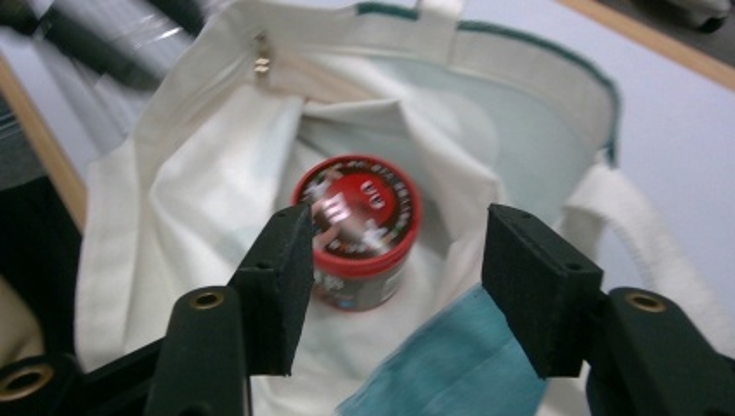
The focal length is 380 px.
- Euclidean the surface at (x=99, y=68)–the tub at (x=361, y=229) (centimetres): 12.6
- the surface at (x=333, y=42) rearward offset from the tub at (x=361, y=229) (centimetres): 6.8
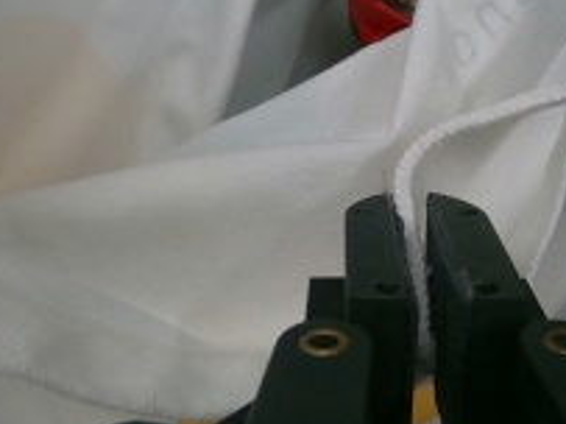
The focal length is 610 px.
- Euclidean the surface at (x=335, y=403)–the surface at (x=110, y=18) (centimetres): 19.4
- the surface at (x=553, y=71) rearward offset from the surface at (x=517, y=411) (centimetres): 5.0
